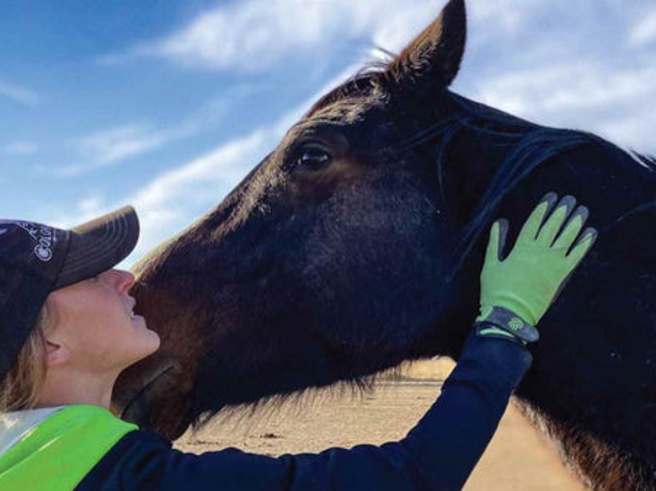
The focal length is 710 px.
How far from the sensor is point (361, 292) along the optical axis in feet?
8.46

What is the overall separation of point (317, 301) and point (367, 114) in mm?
719

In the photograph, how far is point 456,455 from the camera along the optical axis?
5.76 feet

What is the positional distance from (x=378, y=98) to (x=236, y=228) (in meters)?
0.73

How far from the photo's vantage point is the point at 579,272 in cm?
234

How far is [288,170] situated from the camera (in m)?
2.61

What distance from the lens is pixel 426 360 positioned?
9.04 feet

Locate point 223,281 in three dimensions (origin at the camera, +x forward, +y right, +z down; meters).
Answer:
(2.61, -0.39, 0.13)

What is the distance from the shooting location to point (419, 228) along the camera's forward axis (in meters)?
2.55

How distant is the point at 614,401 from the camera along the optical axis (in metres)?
2.30

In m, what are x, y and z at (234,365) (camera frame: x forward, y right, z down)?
(2.63, -0.35, 0.45)

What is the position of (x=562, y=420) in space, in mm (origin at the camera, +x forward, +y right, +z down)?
(2432, 790, 592)

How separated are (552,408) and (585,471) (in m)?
0.25

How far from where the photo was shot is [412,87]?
269cm

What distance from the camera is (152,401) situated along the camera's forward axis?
250cm

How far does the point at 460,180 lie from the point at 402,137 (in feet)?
0.88

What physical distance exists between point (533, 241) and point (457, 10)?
91 cm

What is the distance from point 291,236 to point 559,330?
971mm
